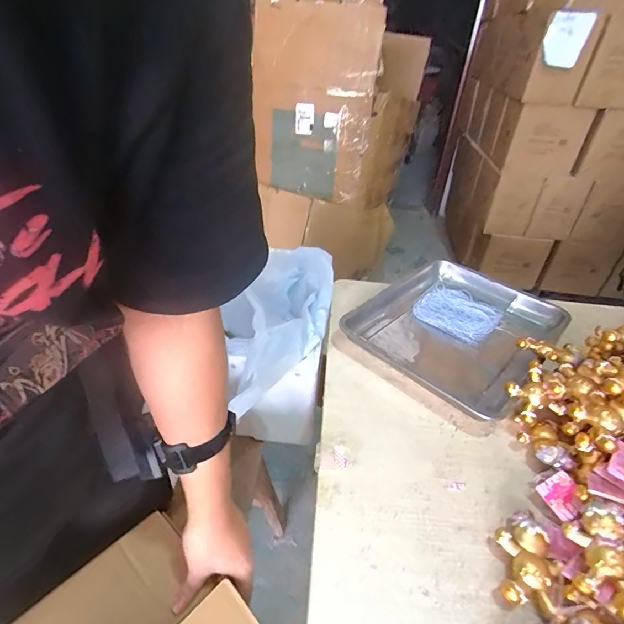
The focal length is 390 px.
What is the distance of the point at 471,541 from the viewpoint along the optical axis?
0.498 metres

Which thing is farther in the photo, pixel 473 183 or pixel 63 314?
pixel 473 183

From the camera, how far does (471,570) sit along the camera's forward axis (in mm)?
471

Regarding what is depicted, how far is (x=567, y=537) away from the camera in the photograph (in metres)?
0.479

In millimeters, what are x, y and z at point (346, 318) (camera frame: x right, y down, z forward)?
(68, 13, 765)

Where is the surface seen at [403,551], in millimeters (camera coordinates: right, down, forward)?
(115, 302, 487)

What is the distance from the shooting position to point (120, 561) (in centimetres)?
48.0

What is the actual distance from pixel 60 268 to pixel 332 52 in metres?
1.566

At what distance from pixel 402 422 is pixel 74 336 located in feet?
1.727

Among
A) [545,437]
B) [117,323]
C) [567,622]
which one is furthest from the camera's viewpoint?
[545,437]

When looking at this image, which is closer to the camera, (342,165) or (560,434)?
(560,434)

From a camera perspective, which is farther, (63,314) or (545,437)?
(545,437)

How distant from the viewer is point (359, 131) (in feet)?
4.679

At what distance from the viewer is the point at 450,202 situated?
8.083 ft

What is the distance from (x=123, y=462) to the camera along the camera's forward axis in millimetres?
393

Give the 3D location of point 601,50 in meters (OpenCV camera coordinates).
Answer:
(0.886, -0.799, 1.180)

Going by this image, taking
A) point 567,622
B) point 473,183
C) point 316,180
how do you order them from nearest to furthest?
point 567,622 < point 316,180 < point 473,183

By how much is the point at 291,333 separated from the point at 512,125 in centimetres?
157.9

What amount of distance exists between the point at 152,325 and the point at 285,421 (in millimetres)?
525

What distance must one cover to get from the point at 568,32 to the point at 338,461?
159.1 cm

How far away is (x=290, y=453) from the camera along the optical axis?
52.58 inches

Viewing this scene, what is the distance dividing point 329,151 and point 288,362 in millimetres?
1084

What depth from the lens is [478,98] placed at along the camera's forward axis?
2093mm
